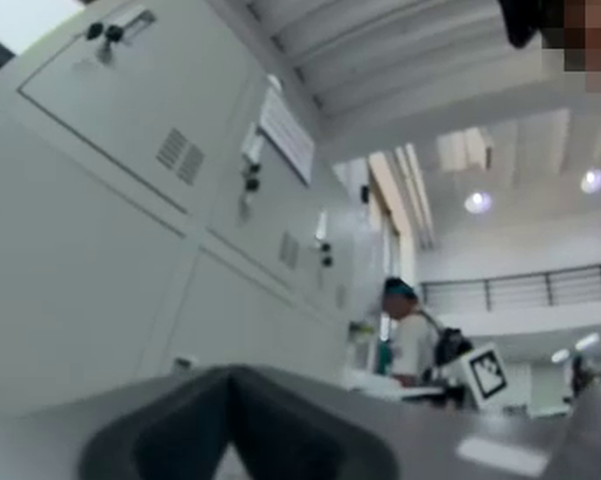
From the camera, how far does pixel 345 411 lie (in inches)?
2.76

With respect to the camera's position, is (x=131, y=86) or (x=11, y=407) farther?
(x=131, y=86)

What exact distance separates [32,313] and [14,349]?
0.038 meters

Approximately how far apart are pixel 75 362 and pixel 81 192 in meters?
0.176

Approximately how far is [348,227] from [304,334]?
1.414ft

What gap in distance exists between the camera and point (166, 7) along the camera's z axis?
0.326m

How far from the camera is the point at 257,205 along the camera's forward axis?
1.537 ft

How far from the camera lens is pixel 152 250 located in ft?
0.902

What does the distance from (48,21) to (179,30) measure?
1086 mm

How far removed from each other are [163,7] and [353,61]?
147.1cm

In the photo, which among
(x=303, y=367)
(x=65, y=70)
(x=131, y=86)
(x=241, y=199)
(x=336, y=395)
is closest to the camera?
(x=336, y=395)

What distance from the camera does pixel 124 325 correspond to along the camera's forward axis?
9.10 inches

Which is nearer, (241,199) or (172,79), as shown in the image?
(172,79)

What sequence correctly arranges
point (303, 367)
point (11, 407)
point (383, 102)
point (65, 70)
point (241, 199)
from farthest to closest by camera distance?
point (383, 102)
point (303, 367)
point (241, 199)
point (65, 70)
point (11, 407)

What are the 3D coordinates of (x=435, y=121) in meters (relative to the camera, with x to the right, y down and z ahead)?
(0.835, -0.691, 1.506)

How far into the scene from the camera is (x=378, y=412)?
0.069 metres

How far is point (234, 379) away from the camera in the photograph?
0.095 m

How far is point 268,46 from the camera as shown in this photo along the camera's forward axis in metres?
1.323

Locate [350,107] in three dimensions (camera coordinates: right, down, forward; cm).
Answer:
(38.1, -92.4, 179.4)

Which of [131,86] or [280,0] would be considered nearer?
[131,86]

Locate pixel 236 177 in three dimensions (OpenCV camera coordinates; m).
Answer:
(-0.104, -0.107, 0.427)

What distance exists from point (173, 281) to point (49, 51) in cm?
32.2

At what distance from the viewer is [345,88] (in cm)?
166.7
